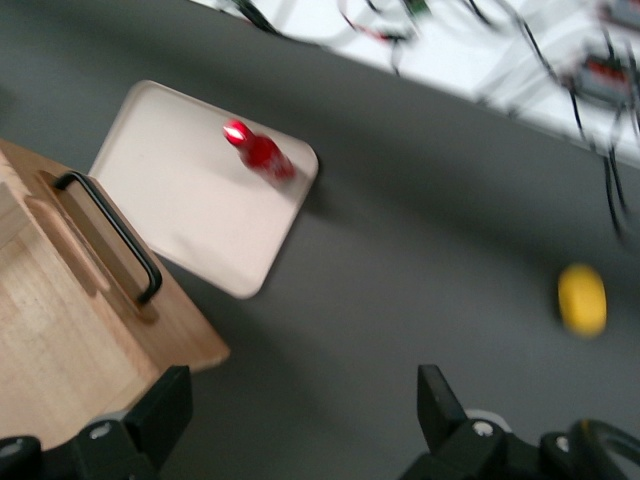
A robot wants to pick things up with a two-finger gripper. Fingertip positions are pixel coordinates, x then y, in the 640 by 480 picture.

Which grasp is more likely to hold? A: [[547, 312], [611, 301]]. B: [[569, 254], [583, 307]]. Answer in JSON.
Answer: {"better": "A", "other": "finger_hits_object"}

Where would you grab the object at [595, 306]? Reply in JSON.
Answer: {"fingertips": [[554, 318], [600, 278]]}

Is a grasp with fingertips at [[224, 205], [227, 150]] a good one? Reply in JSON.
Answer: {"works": false, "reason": "finger_hits_object"}

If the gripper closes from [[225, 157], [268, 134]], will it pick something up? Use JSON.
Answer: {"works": true}

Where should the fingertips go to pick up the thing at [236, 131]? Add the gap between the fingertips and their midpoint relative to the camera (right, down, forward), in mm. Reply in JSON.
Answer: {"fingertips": [[234, 159], [262, 130]], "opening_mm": 51, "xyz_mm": [-96, -120, 485]}

